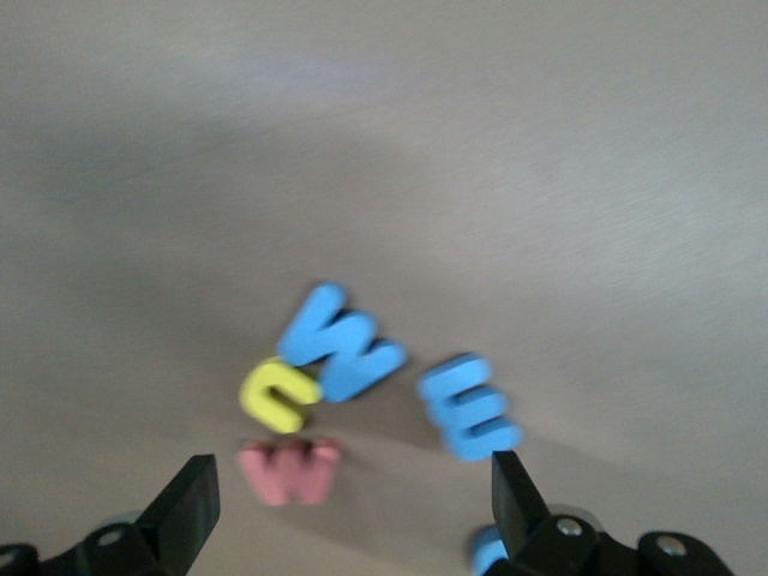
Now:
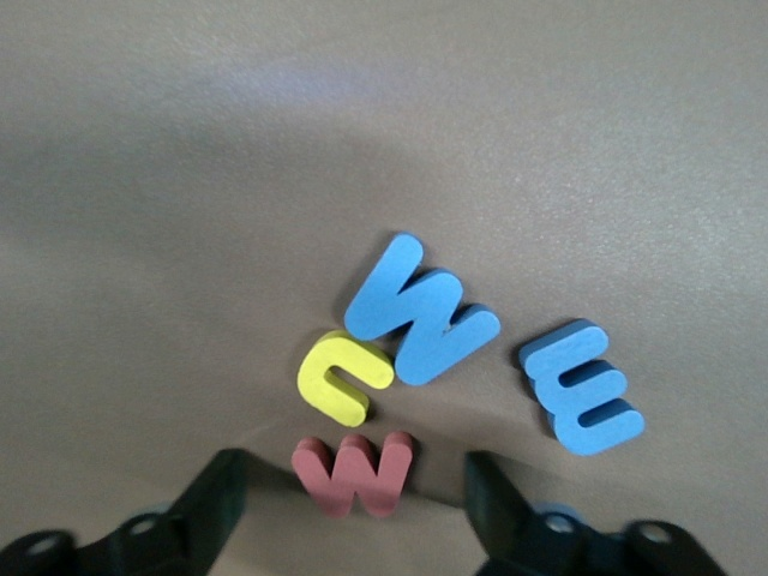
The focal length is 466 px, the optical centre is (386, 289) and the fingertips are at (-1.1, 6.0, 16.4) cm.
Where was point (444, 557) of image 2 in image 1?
[364, 536]
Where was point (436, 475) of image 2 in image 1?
[356, 472]
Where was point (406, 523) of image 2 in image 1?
[332, 510]
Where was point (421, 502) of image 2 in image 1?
[345, 493]
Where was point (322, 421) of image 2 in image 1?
[266, 427]
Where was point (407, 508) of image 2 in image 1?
[334, 498]
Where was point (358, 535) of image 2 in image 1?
[294, 519]
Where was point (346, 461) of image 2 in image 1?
[284, 460]
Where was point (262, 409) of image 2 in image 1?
[217, 417]
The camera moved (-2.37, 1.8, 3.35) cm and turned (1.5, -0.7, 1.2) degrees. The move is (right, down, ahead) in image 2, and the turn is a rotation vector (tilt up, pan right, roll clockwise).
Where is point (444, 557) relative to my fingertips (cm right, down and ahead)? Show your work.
Same point in image 1: (364, 536)
Lens distortion: small
With the camera's turn undone = (364, 536) rotated by (-1.5, 0.7, -1.2) degrees = (375, 552)
Parallax in x = 375 - 444 = -69 px
Pixels from centre = 375 - 386 = -11 px
Depth = (focal length · move right - pixels from centre · move ahead) / parallax = (466 · (-2.37) - (-11) · 3.35) / (-69) = (-1104.42 - (-36.85)) / (-69) = -1067.57 / (-69) = 15.5 cm
Right of the camera = (x - centre x) · depth / focal length = (444 - 386) · 15.5 / 466 = 1.9 cm
Down from the camera = (y - centre y) · depth / focal length = (557 - 289) · 15.5 / 466 = 8.9 cm
From the fingertips = (right, down, depth) - fingertips = (1.9, 8.9, 15.5) - (-1.1, 6.0, 16.4) = (3.0, 2.9, -0.9) cm
Between the fingers? no
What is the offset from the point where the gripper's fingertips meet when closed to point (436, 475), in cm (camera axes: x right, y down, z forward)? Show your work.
Same point in image 1: (356, 472)
Lens distortion: small
With the camera's turn undone = (356, 472) rotated by (-1.5, 0.7, -1.2) degrees = (365, 487)
Parallax in x = 365 - 436 = -71 px
Pixels from centre = 365 - 386 = -21 px
Depth = (focal length · move right - pixels from centre · move ahead) / parallax = (466 · (-2.37) - (-21) · 3.35) / (-71) = (-1104.42 - (-70.35)) / (-71) = -1034.07 / (-71) = 14.6 cm
Right of the camera = (x - centre x) · depth / focal length = (436 - 386) · 14.6 / 466 = 1.6 cm
Down from the camera = (y - centre y) · depth / focal length = (475 - 289) · 14.6 / 466 = 5.8 cm
From the fingertips = (right, down, depth) - fingertips = (1.6, 5.8, 14.6) - (-1.1, 6.0, 16.4) = (2.7, -0.2, -1.8) cm
Between the fingers? maybe
